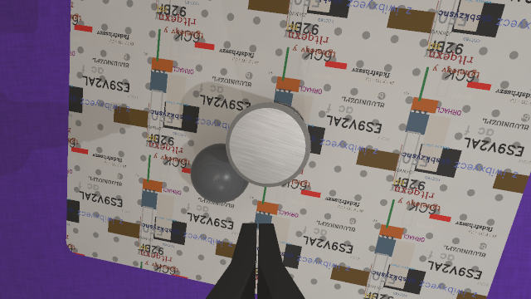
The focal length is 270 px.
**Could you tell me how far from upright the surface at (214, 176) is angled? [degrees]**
81°

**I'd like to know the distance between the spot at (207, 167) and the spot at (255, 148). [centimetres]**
9cm

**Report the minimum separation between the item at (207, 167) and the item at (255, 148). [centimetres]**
1cm

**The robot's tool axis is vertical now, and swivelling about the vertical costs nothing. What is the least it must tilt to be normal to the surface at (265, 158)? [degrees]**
0°

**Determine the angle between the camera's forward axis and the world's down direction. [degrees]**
12°

